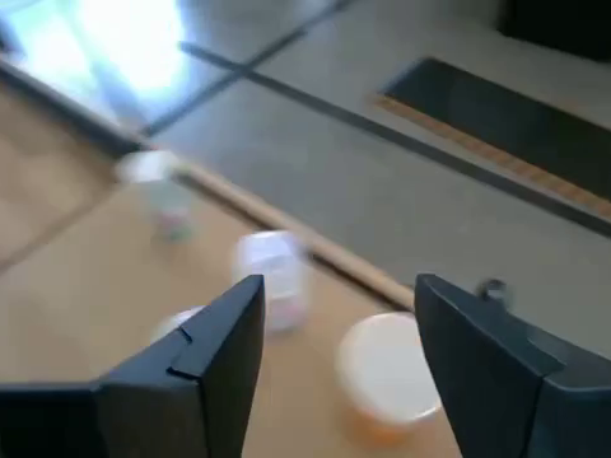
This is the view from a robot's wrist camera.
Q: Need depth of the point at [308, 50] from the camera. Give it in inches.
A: Roughly 81.0in from the viewpoint.
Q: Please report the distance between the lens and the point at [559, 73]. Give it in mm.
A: That's 1893mm.
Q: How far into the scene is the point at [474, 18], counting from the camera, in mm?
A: Roughly 2211mm from the viewpoint.
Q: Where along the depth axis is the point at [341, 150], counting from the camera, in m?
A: Roughly 1.602m.
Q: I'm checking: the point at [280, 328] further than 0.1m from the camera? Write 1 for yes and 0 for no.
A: 1
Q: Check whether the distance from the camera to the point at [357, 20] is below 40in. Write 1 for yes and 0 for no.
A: 0
